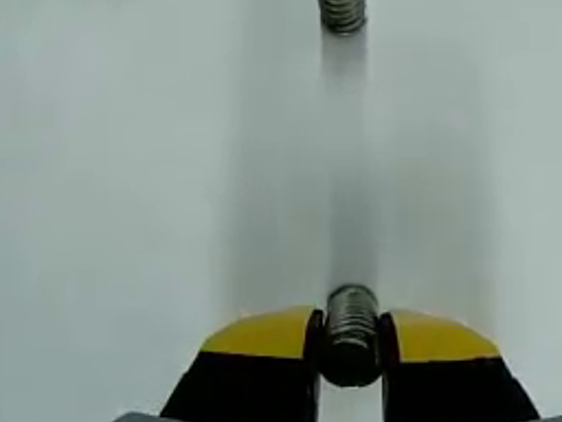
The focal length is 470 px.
Operator: I'd like to know the distance between the surface at (x=218, y=348) and the surface at (x=150, y=86). No need to be exact. Answer in a sentence.
Robot: That's roughly 0.11 m.
Operator: Is the surface at (x=218, y=348) more than 0.22 m from where the picture was taken?
Robot: Nope.
Operator: Measure the straight-line distance from the surface at (x=358, y=132) to the surface at (x=317, y=25). No need to be exact. Tell me briefly.
Robot: About 0.04 m.
Operator: What depth would a depth sensor at the camera report for the surface at (x=317, y=25)? No need to be exact. Answer in a sentence.
Robot: The depth is 0.15 m.
Operator: Along the viewing direction, how far away is the surface at (x=205, y=108)? No need to be exact. Tell me briefly.
Robot: 0.16 m.
Operator: What distance is there between the surface at (x=205, y=108) and the surface at (x=273, y=190)? No need to be exact. Tell me briefly.
Robot: Approximately 0.04 m.
Operator: The surface at (x=273, y=190) — depth? No need to be exact. Answer in a sentence.
Robot: The camera is 0.16 m from the surface at (x=273, y=190).
